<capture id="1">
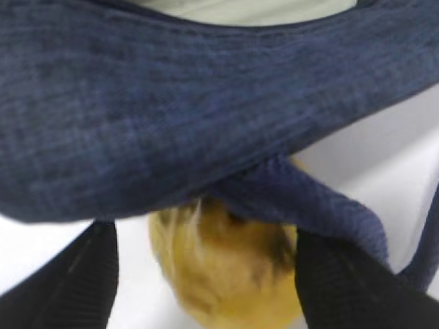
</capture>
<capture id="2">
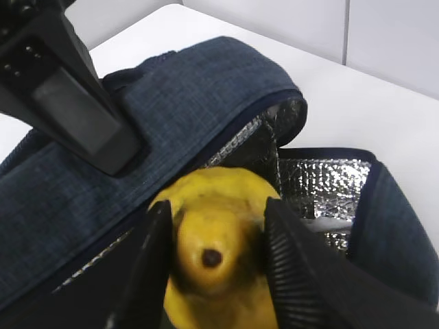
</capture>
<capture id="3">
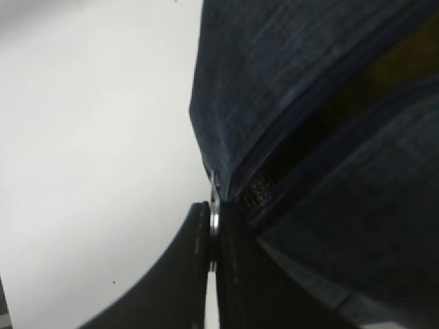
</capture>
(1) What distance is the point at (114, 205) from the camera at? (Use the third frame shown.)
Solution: 0.302 m
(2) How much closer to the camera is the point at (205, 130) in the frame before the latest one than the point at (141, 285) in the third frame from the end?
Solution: 0.047 m
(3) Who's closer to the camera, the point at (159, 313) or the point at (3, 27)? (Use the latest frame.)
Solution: the point at (159, 313)
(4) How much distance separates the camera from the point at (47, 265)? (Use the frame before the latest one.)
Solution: 0.141 m
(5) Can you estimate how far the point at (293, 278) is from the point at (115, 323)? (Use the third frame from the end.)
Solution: 0.106 m
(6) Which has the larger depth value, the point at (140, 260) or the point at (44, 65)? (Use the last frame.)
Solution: the point at (44, 65)
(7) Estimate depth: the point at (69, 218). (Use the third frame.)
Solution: 0.305 m
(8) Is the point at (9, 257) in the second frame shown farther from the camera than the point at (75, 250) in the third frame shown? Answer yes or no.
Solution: no
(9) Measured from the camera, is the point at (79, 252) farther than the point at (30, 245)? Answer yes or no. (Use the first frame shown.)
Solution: no
